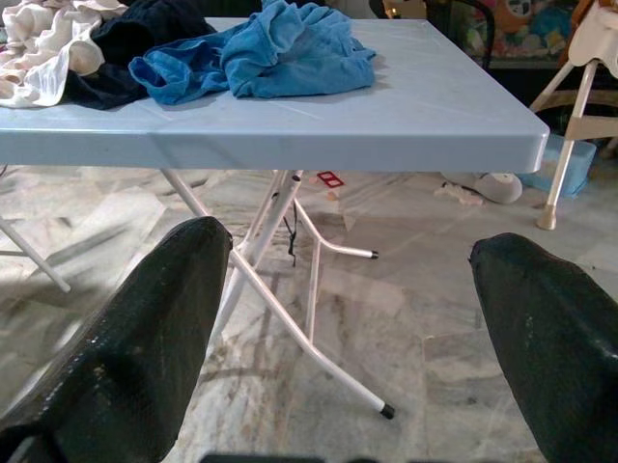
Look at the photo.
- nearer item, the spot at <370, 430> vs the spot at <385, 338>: spot at <370, 430>
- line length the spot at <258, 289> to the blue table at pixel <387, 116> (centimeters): 48.7
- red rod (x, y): Not in this picture.
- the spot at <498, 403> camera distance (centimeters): 92.0
